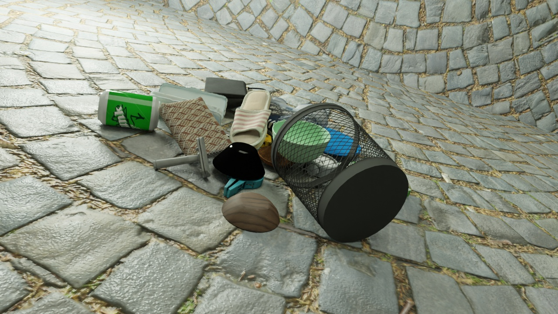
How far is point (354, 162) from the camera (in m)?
1.073
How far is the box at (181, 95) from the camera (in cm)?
113.6
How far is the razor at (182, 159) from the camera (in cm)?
87.3
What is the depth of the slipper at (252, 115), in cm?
112.4
